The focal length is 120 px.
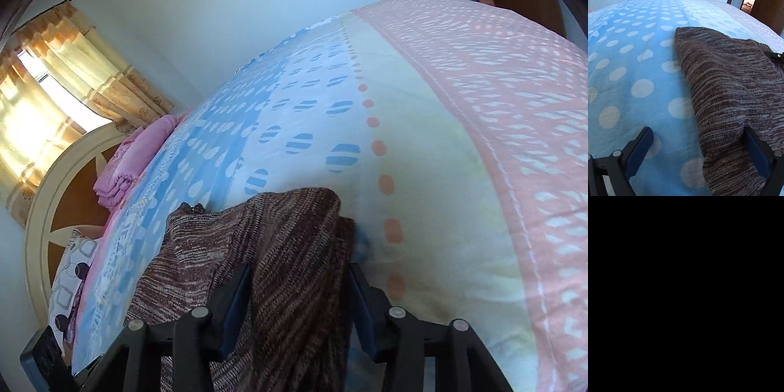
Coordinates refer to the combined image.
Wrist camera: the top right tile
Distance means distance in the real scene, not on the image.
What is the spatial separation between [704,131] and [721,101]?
2.9 cm

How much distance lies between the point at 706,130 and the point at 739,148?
35 mm

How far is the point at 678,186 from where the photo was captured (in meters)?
0.09

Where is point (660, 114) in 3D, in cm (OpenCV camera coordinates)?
(-2.8, 1.8, 12.8)

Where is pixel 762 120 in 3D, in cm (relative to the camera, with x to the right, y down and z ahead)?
(8.4, 2.6, 11.2)

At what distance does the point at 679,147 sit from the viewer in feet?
0.36

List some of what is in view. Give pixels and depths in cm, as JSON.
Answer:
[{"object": "brown-and-cream knit garment", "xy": [739, 89], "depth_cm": 11.4}, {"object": "blue polka-dot bed sheet", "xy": [612, 79], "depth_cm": 15.2}]

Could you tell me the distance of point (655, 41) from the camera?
0.21 meters

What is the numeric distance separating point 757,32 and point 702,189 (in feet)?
1.71

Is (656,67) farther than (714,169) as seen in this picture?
Yes

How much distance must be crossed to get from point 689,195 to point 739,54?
0.21 metres

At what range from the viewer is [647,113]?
127 millimetres

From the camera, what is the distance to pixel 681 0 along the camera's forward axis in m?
0.57

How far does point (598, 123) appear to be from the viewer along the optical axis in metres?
0.11

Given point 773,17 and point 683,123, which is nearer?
point 683,123

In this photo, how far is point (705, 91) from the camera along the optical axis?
0.373 ft

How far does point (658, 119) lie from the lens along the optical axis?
4.89 inches
